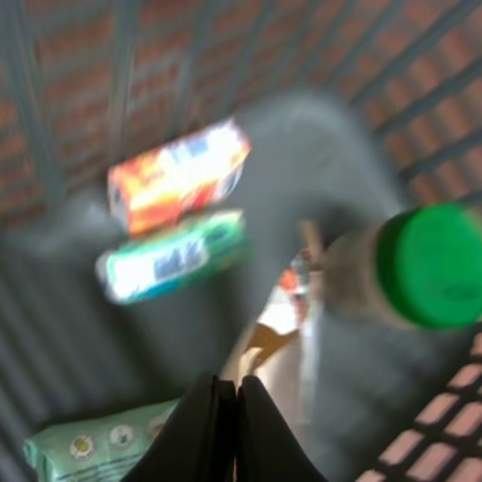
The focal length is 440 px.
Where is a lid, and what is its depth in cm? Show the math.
Position in the image: (437, 275)
Edges: (426, 208), (446, 327)
Size in pixels = sqrt((446 - 426)**2 + (327 - 208)**2) = 121 px
Actual size ~ 6.2 cm
Depth = focal length * actual size / size in pixels = 440 * 6.2 / 121 = 22.5 cm
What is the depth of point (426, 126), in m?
0.285
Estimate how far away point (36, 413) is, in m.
0.231
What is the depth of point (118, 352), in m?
0.249
